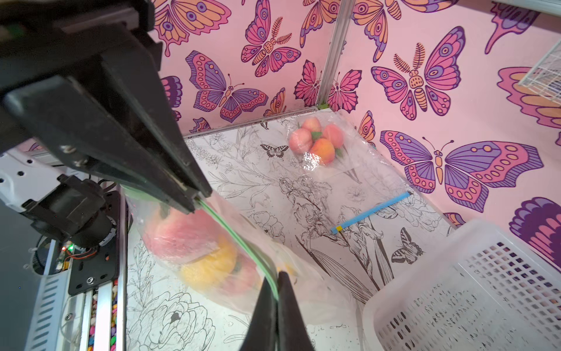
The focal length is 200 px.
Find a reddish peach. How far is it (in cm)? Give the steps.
Position in the image: (332, 130)
Edge pixels: (325, 127), (343, 143)
Span in pixels = sqrt((343 - 325)^2 + (143 - 127)^2) = 24 px
Real span: about 7.1 cm
Depth = focal length * real span / span in pixels = 200 * 7.1 / 24 = 59.2 cm
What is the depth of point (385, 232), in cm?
46.8
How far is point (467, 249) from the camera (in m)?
0.406
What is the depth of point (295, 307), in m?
0.072
